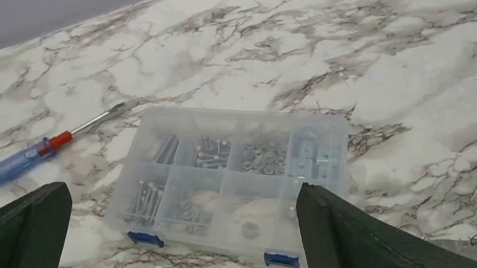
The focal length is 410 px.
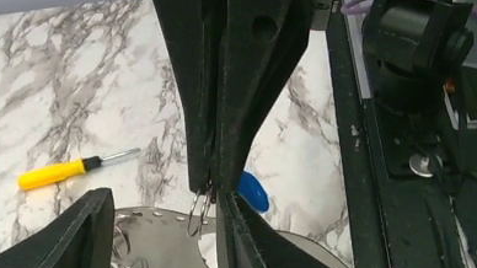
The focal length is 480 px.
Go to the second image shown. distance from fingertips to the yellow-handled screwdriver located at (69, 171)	42.3 cm
